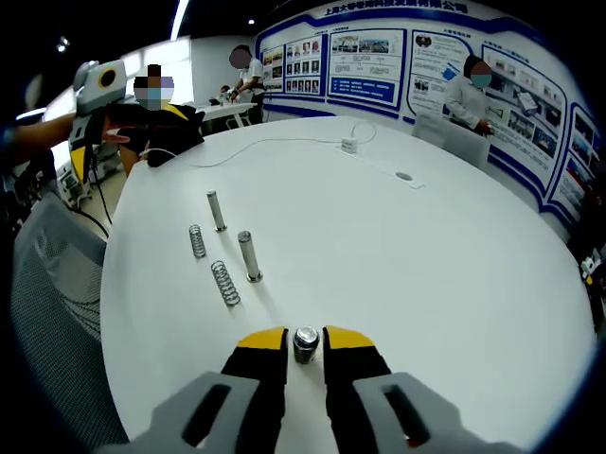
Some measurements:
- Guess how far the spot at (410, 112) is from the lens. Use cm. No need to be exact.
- 163 centimetres
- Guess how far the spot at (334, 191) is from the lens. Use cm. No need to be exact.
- 33 centimetres
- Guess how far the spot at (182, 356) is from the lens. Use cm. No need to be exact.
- 13 centimetres
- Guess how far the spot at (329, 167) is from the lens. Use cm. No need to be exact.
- 41 centimetres
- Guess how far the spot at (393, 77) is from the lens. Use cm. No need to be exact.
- 152 centimetres
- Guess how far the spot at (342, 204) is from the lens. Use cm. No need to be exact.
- 30 centimetres
